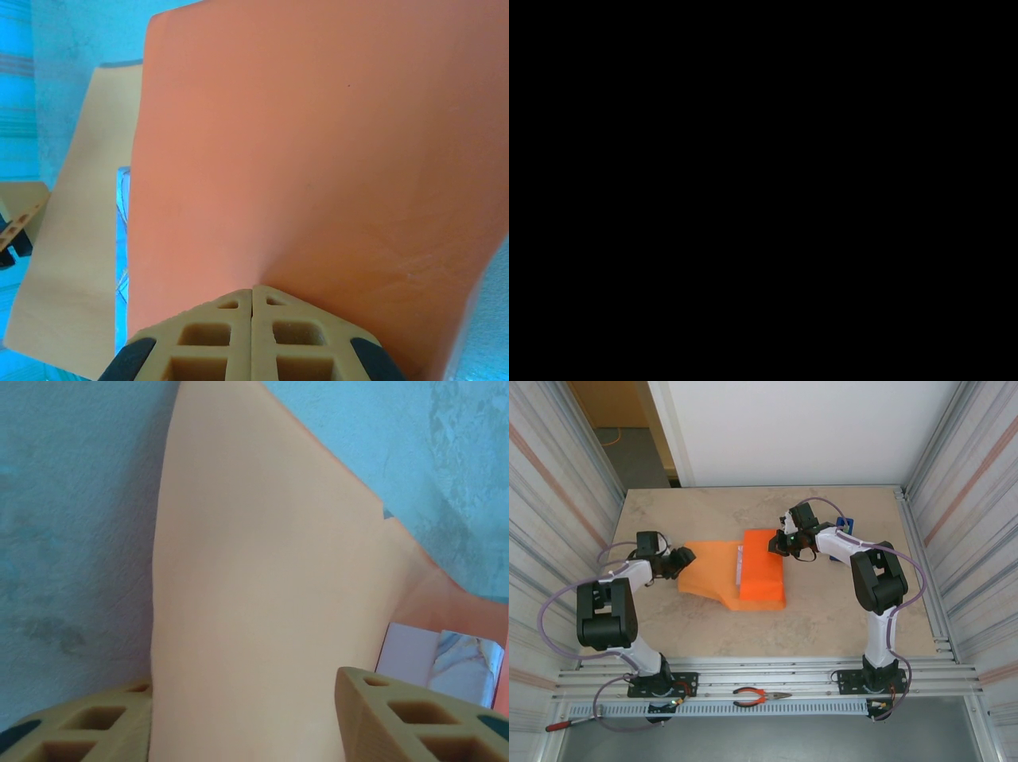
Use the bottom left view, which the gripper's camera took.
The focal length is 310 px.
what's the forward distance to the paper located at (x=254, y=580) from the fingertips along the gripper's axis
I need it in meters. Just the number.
0.066

